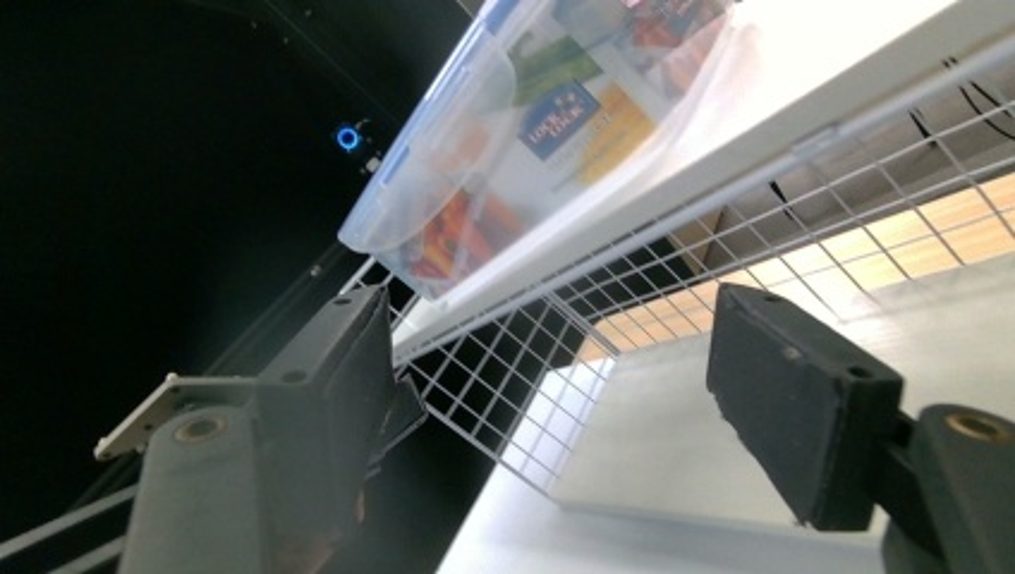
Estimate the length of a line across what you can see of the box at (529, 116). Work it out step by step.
Physical span ≈ 6.4 cm
Edges: (448, 64), (615, 172)
Span in pixels = sqrt((615 - 448)^2 + (172 - 64)^2) = 199 px
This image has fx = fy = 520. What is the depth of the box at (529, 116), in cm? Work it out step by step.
Depth = focal length * physical span / span in pixels = 520 * 6.4 / 199 = 16.7 cm
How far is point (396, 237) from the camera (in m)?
0.25
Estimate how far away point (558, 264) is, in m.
0.19
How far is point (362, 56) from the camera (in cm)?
143.3
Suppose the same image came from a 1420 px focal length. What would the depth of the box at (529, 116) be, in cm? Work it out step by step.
Depth = focal length * physical span / span in pixels = 1420 * 6.4 / 199 = 45.7 cm
